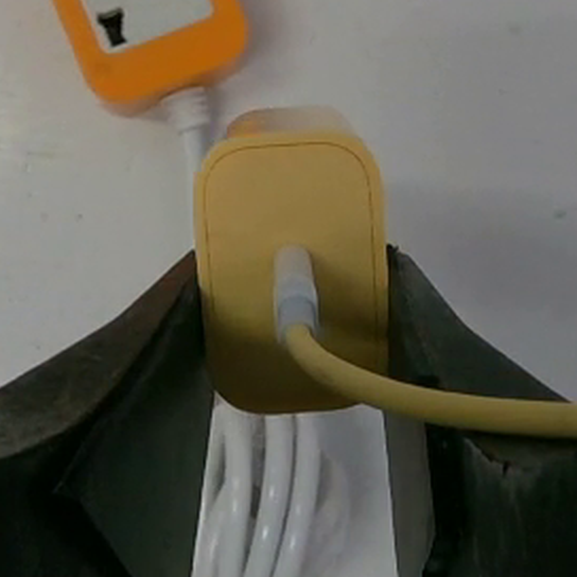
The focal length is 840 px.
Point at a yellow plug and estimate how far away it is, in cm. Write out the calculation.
Location: (291, 181)
Edge pixels: (199, 265), (385, 256)
Span in pixels = √((385 − 199)² + (265 − 256)²) = 186 px
Real span ≈ 2.7 cm
Distance from the camera = focal length × real span / span in pixels = 840 × 2.7 / 186 = 12.2 cm
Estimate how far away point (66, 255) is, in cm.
26.0
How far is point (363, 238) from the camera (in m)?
0.120
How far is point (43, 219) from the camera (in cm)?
25.9
